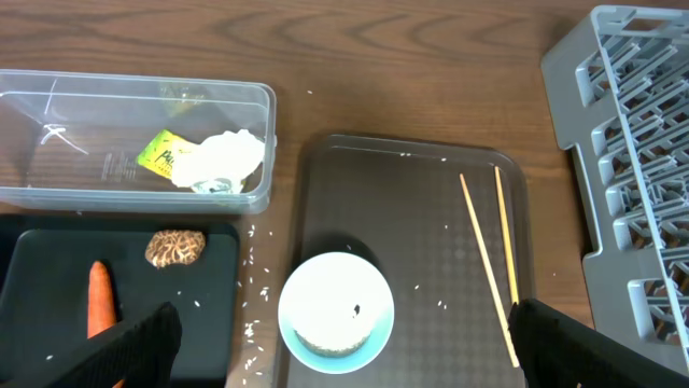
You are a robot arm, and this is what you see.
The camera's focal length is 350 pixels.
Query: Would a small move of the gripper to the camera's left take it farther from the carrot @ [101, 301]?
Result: no
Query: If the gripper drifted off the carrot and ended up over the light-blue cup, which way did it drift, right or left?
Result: right
